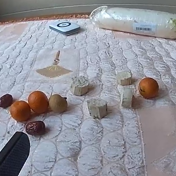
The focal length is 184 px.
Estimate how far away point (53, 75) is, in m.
0.35
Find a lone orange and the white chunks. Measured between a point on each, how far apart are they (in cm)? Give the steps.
Lone orange: at (148, 87), depth ≈ 27.8 cm
White chunks: at (97, 107), depth ≈ 25.3 cm
Difference in the image plane ≈ 8.2 cm
Depth difference = 27.8 - 25.3 = 2.5 cm
Total distance = √(difference in the image plane² + depth difference²) = √(8.2² + 2.5²) = 8.6 cm
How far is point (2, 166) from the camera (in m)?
0.07
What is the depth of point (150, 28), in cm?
45.2
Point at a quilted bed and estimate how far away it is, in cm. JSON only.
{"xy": [102, 168], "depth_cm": 19.8}
